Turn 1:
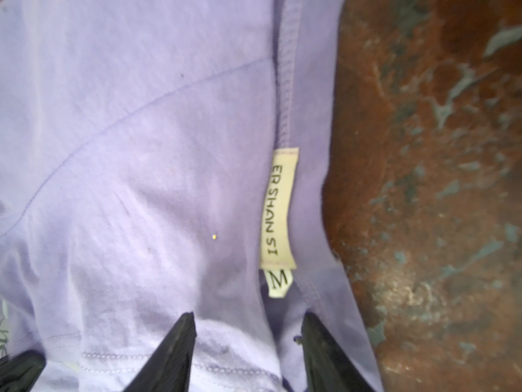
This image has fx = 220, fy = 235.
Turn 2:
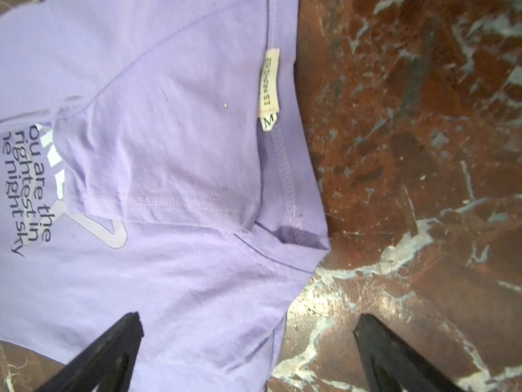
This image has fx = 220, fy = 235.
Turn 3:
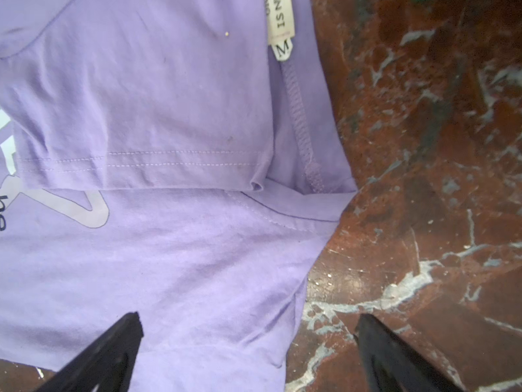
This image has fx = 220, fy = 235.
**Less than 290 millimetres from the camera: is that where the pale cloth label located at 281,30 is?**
Yes

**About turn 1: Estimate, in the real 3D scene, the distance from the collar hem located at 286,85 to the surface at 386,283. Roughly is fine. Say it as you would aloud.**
Seventy-eight millimetres

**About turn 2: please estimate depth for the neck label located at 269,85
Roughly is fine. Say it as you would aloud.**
One hundred forty-one millimetres

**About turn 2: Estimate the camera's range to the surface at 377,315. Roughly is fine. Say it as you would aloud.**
One hundred forty-four millimetres

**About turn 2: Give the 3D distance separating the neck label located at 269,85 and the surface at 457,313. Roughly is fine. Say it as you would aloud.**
One hundred sixty-six millimetres

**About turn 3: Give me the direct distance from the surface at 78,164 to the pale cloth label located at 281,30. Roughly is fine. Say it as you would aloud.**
One hundred forty-eight millimetres

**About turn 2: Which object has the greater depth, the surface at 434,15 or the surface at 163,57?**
The surface at 163,57

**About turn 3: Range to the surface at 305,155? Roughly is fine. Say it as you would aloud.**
One hundred thirty-one millimetres

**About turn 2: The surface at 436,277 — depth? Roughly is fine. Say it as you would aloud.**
One hundred thirty-four millimetres

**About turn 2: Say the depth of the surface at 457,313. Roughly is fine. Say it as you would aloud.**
One hundred thirty-four millimetres

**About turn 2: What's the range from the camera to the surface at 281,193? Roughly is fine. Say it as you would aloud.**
One hundred forty-nine millimetres

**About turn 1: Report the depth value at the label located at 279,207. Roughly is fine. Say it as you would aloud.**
Eighty-five millimetres

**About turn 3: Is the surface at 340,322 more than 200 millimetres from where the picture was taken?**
No

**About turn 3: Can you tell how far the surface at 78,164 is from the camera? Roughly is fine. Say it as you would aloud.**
One hundred thirty-nine millimetres

